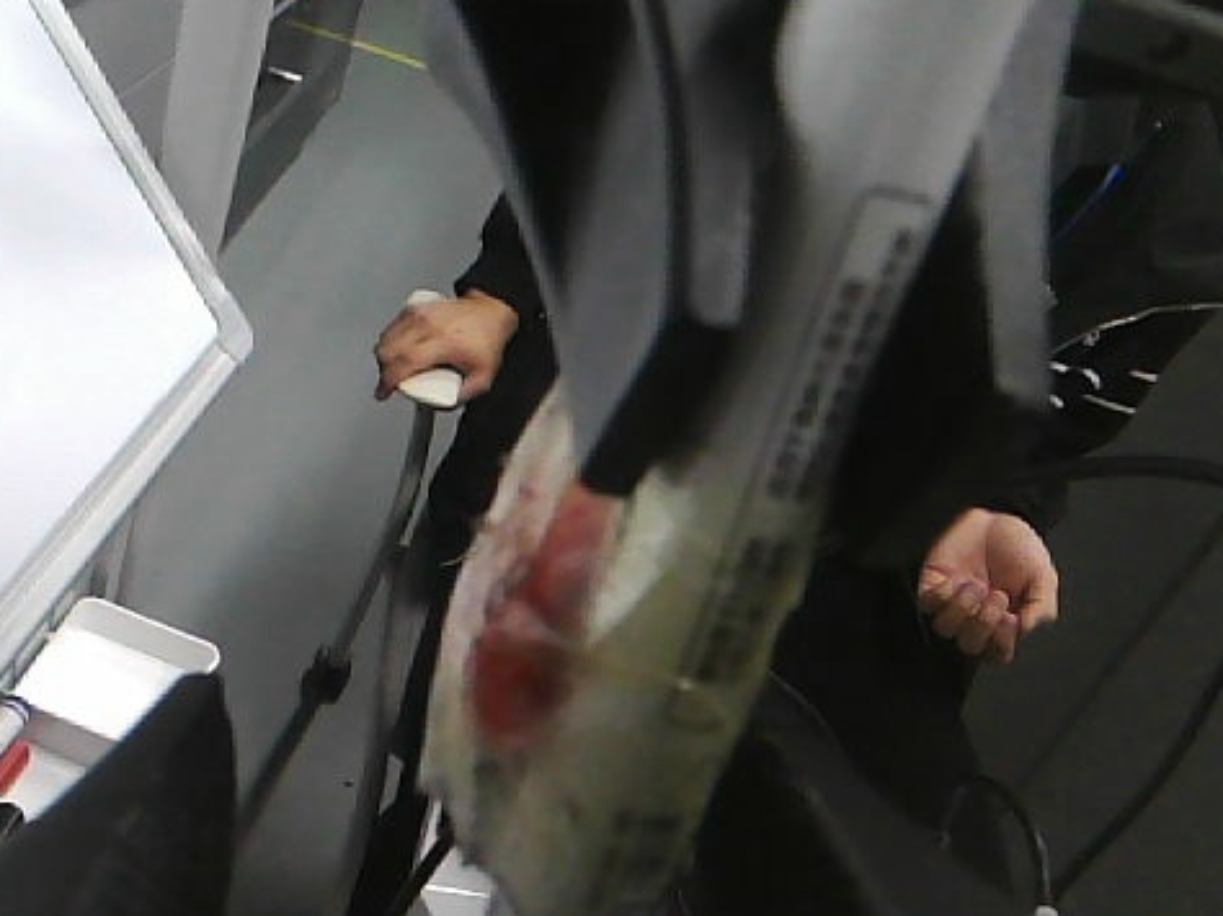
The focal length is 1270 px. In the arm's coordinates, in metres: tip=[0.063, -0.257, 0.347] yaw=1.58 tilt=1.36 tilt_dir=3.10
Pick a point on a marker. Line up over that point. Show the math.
Marker: at (685, 692)
Going straight down, the gripper lands at: (474, 766)
Offset right in the image ≈ 0.008 m
Offset up in the image ≈ -0.016 m (measured in the arm's xy plane; from this camera angle, the point appears above the landing spot)
Image right, in the arm's axes = (cos(yaw), sin(yaw)) = (cos(1.58), sin(1.58)) = (-0.009, 1.000)
Image up, in the arm's axes = (-sin(yaw), cos(yaw)) = (-1.000, -0.009)
Move = offset right · image right + offset up · image up = 0.008 · (-0.009, 1.000) + (-0.016) · (-1.000, -0.009) = (0.016, 0.008) m
Goal = tip + move = (0.063, -0.257) + (0.016, 0.008) = (0.079, -0.249) m
Length of the move = √(0.016² + 0.008²) = 0.018 m
Already lined up (within 0.02 m)? 0.018 < 0.02, so yes
